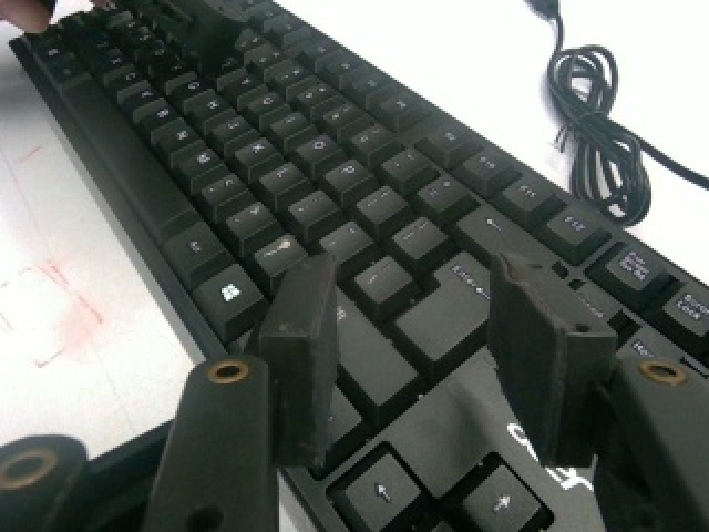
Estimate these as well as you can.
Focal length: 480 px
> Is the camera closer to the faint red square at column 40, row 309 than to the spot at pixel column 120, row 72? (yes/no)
yes
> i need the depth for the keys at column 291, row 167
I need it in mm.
It's roughly 177 mm from the lens.
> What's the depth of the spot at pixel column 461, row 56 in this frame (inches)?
10.1 in from the camera.
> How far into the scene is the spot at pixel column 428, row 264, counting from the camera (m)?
The camera is 0.149 m from the spot at pixel column 428, row 264.
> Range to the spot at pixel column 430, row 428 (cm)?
About 12.1 cm from the camera.
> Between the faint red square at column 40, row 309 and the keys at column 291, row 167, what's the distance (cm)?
Somewhere around 10.2 cm.
